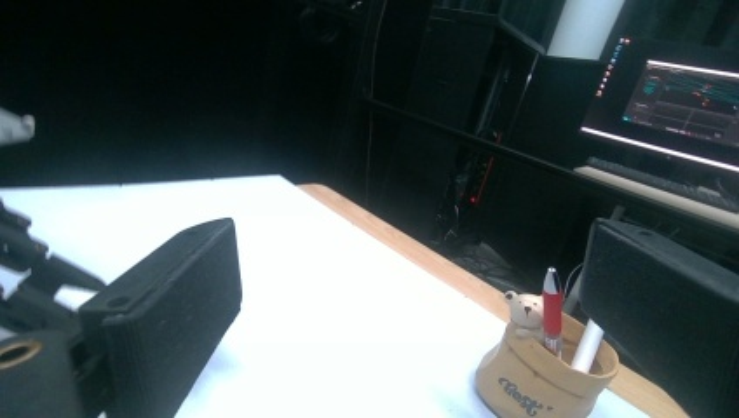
Camera-to-tan pen holder at <544, 373> range? -> 0.259 metres.
what is distance between the point at <438, 234> and the tan pen holder at <544, 373> -> 1.686 metres.
Is the gap between the camera and the red pen at <553, 309> smaller than 0.1 metres? Return a boolean. -> False
Tell me which of the point at <438, 234> and the point at <567, 272> sits nearer to the lens. -> The point at <567, 272>.
In this picture, how far from the camera is the point at <565, 47>? -> 1.862 metres.
How much distance lies between the point at <386, 387> and the red pen at <553, 309>, point to point? -> 0.140 metres.
The point at <605, 115> vs the point at <344, 225>: is the first one farther from the camera? Return a boolean. -> True
